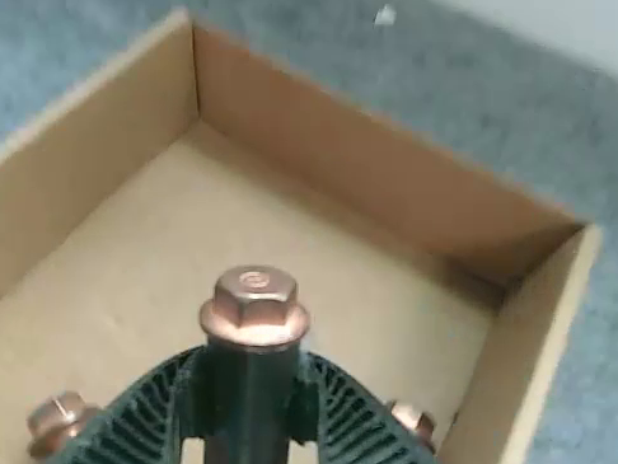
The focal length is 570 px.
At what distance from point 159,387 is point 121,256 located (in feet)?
0.344

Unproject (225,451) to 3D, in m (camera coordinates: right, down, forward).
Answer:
(-0.016, 0.043, 0.111)

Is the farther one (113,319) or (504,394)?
(113,319)

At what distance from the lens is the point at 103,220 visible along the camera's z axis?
0.666ft

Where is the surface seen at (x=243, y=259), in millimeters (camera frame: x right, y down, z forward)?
(-23, 10, 204)

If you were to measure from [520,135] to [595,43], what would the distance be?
72 mm

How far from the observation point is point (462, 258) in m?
0.208

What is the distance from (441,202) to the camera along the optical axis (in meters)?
0.193

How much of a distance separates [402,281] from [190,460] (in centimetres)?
9.5

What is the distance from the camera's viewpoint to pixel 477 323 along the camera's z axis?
0.203 m

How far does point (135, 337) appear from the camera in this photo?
0.182 m

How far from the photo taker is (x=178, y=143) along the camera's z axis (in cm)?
22.7

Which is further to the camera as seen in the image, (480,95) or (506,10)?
(506,10)

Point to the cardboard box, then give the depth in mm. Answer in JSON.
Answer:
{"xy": [54, 183], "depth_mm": 174}

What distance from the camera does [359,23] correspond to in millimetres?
291

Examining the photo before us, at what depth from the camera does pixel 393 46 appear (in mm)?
285

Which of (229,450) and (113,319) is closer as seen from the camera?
(229,450)

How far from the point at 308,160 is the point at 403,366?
8.1 centimetres
